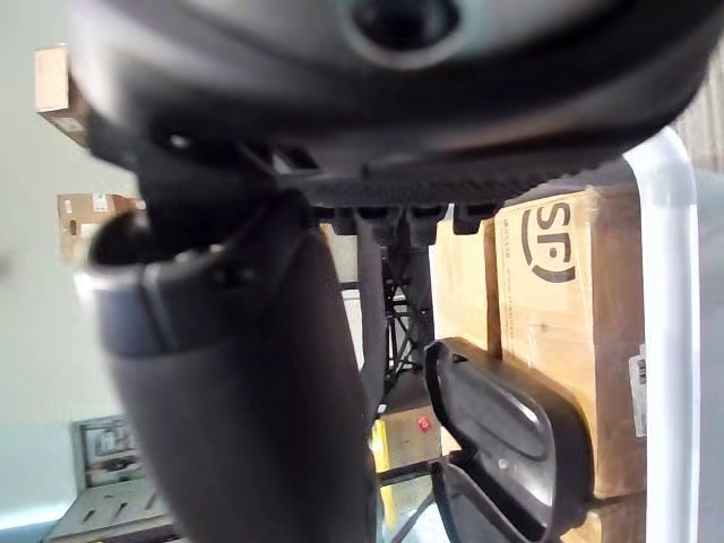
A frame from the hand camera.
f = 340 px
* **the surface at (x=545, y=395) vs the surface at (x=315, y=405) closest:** the surface at (x=315, y=405)
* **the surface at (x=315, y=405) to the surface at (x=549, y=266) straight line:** 0.304 metres
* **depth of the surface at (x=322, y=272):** 0.075 metres
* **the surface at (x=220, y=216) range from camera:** 0.060 metres
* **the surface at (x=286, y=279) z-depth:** 0.063 metres
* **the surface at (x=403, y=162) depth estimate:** 0.060 metres
